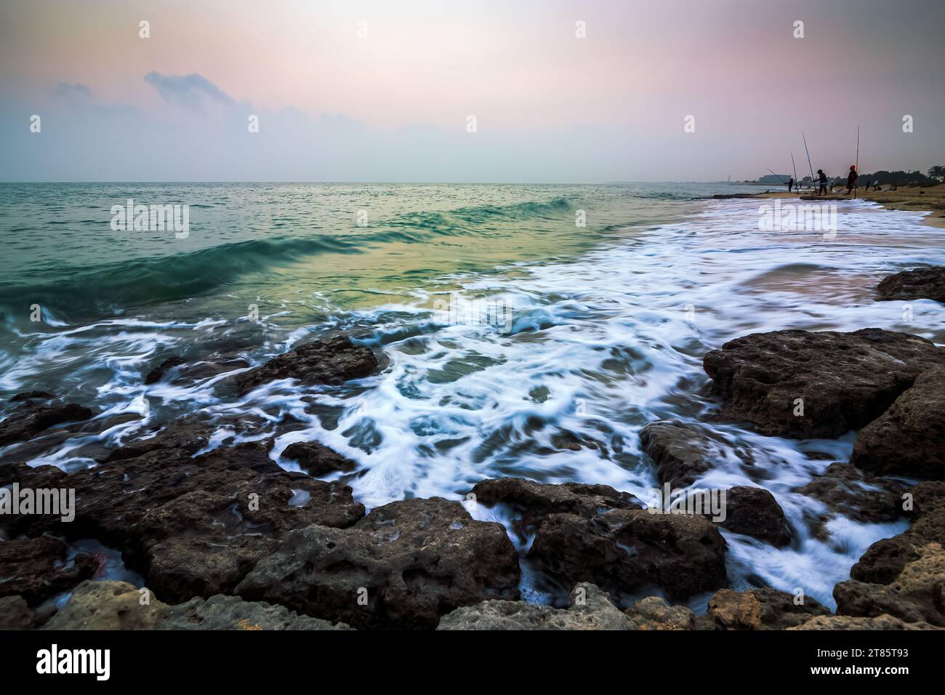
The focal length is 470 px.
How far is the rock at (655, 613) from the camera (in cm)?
187.0
